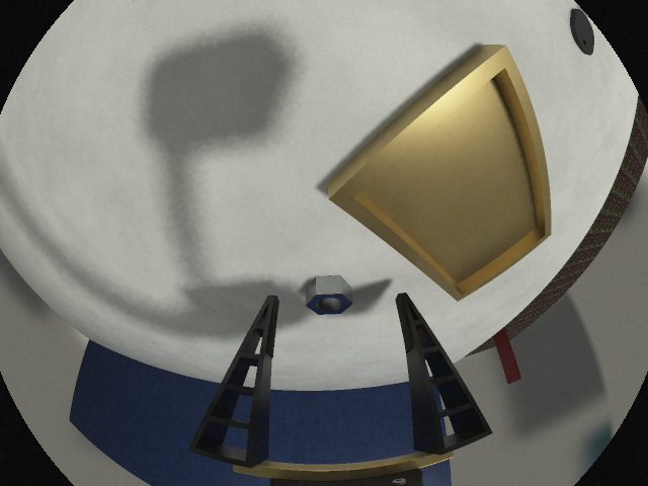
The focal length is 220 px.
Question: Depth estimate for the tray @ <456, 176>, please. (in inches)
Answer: 3.2 inches

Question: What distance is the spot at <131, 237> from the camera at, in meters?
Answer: 0.104 meters

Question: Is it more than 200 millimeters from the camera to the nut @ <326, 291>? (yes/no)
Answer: no

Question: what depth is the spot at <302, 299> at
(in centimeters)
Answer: 15.0 centimeters

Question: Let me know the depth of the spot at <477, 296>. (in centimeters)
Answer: 16.6 centimeters

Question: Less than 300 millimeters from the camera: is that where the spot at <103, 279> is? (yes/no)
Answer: yes

